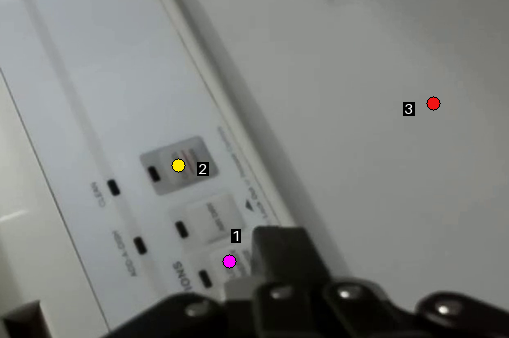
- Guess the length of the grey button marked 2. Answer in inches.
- 1.0in
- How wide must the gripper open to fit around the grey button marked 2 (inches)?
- 0.7in
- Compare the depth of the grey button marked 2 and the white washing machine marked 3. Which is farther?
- the white washing machine
